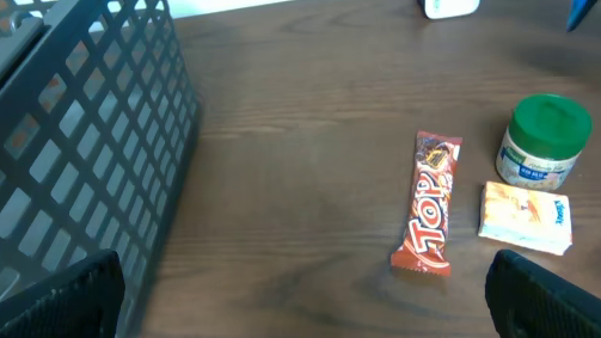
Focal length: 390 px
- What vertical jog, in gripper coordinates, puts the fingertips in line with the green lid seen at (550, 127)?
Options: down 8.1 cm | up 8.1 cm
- down 8.1 cm
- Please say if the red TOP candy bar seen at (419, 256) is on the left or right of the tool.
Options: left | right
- right
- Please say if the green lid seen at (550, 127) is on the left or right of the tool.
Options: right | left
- right
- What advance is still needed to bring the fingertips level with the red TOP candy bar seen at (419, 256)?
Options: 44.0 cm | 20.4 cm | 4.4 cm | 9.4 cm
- 20.4 cm
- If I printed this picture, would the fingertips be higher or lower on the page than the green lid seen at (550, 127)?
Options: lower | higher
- lower
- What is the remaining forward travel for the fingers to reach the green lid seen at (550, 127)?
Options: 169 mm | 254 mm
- 254 mm
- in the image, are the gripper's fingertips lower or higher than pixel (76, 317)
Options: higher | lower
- higher
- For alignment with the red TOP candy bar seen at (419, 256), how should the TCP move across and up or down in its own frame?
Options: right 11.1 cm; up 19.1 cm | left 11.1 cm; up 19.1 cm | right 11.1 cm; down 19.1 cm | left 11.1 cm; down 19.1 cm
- right 11.1 cm; down 19.1 cm
